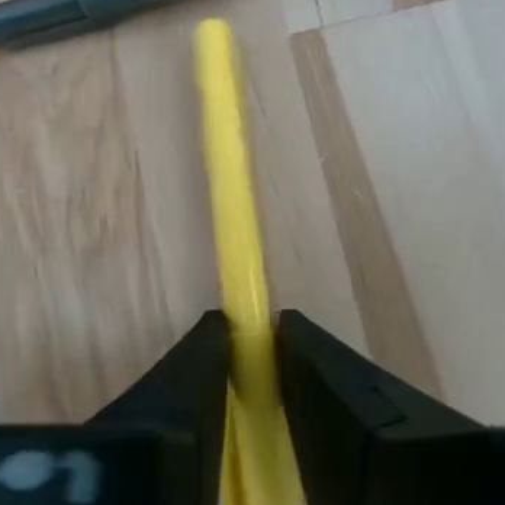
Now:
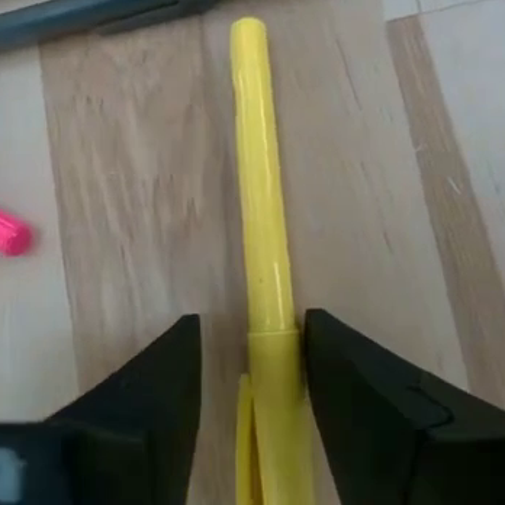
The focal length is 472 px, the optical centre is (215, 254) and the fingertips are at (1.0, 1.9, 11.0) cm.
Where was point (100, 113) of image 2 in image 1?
[10, 131]
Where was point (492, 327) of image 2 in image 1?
[398, 330]
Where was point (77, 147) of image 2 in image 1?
out of view
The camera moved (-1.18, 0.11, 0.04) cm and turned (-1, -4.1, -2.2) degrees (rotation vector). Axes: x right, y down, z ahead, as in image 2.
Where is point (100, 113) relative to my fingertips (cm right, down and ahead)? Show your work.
In image 1: (10, 131)
Lens distortion: small
With the camera's turn undone = (10, 131) rotated by (1, 4.1, 2.2) degrees = (53, 119)
Disparity in x = 53 − 100 = -47 px
Pixels from centre = 53 − 215 = -162 px
Depth = (focal length × move right − pixels from centre × move ahead) ÷ disparity = (472 × (-1.18) − (-162) × 0.04) ÷ (-47) = (-556.96 − (-6.48)) ÷ (-47) = -550.48 ÷ (-47) = 11.7 cm
Right of the camera = (x − centre x) × depth ÷ focal length = (100 − 215) × 11.7 ÷ 472 = -2.9 cm
Down from the camera = (y − centre y) × depth ÷ focal length = (113 − 254) × 11.7 ÷ 472 = -3.5 cm
From the fingertips = (right, down, depth) − fingertips = (-2.9, -3.5, 11.7) − (1.0, 1.9, 11.0) = (-3.9, -5.4, 0.7) cm
Would the fingertips close on that exact spot? no
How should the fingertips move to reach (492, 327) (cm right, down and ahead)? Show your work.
In image 1: (398, 330)
Lens distortion: small
With the camera's turn undone = (398, 330) rotated by (1, 4.1, 2.2) degrees = (434, 332)
Disparity in x = 434 − 492 = -58 px
Pixels from centre = 434 − 215 = 219 px
Depth = (focal length × move right − pixels from centre × move ahead) ÷ disparity = (472 × (-1.18) − 219 × 0.04) ÷ (-58) = (-556.96 − 8.76) ÷ (-58) = -565.72 ÷ (-58) = 9.8 cm
Right of the camera = (x − centre x) × depth ÷ focal length = (492 − 215) × 9.8 ÷ 472 = 5.8 cm
Down from the camera = (y − centre y) × depth ÷ focal length = (327 − 254) × 9.8 ÷ 472 = 1.5 cm
From the fingertips = (right, down, depth) − fingertips = (5.8, 1.5, 9.8) − (1.0, 1.9, 11.0) = (4.8, -0.4, -1.2) cm
Would the fingertips close on that exact spot? maybe
